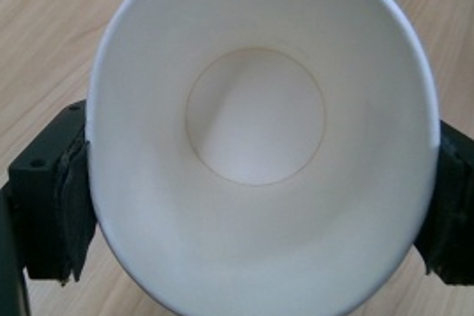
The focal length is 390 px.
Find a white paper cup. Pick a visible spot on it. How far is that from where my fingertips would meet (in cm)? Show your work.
Where the fingertips would meet: pixel (232, 142), depth ≈ 11.4 cm
White paper cup: pixel (264, 126), depth ≈ 12.8 cm
Ahead = object depth − fingertip depth = 12.8 − 11.4 = 1.4 cm
Right of the fingertips ≈ 1.2 cm
Down from the fingertips ≈ -0.4 cm
Total distance = √(ahead² + right² + down²) = √(1.4² + 1.2² + (-0.4)²) = 1.9 cm
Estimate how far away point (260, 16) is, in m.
0.102
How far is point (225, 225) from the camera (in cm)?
10.0
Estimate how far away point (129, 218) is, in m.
0.086
